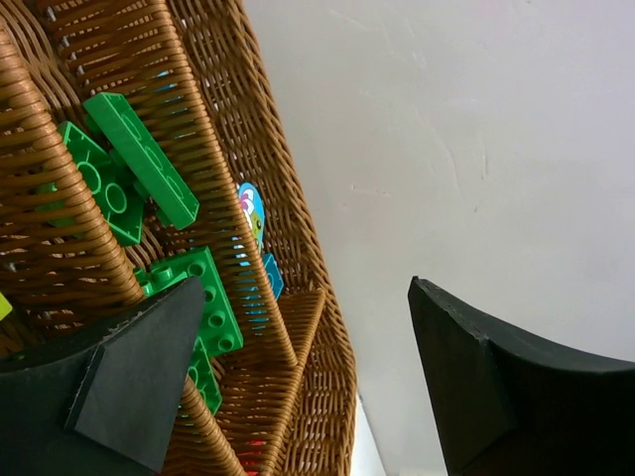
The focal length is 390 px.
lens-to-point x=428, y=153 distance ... 37.9 cm
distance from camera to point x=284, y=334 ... 24.3 cm
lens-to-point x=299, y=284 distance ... 33.4 cm
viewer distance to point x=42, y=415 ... 6.5 cm
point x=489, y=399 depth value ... 8.1 cm
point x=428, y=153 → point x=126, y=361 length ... 34.3 cm
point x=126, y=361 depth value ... 9.3 cm
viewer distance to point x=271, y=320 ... 23.7 cm
